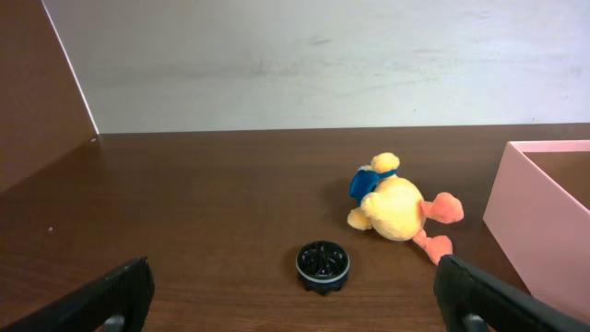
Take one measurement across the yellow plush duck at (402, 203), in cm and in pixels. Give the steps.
True size: about 10.9 cm
Opposite edges: (352, 181), (445, 222)
Apparent size = sqrt((445 - 352)^2 + (222 - 181)^2) = 102 px
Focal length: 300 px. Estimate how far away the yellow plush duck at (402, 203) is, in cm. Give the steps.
Distance from the camera = focal length * true size / apparent size = 300 * 10.9 / 102 = 32.1 cm
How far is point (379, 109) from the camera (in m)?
0.59
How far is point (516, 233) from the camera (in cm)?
29.4
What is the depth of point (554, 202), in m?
0.24
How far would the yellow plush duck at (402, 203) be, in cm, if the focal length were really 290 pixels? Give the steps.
Distance from the camera = focal length * true size / apparent size = 290 * 10.9 / 102 = 31.0 cm
